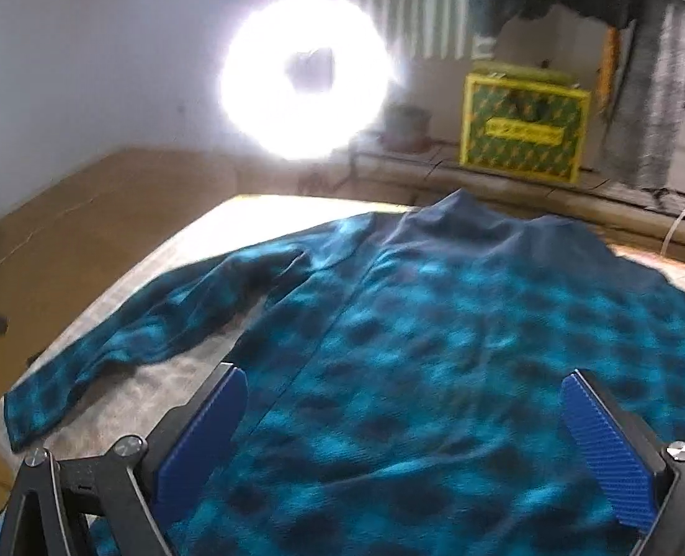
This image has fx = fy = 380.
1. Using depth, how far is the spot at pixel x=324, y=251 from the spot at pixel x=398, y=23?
Somewhere around 0.765m.
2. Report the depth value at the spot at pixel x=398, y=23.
About 0.866m.
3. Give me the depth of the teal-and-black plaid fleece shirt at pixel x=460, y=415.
The teal-and-black plaid fleece shirt at pixel x=460, y=415 sits about 0.295m away.
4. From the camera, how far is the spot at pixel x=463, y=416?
Depth: 0.294m.
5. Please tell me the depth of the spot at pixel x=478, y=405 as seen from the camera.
Its depth is about 0.299m.
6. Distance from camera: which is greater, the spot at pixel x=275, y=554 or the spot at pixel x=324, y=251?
The spot at pixel x=324, y=251 lies farther out.
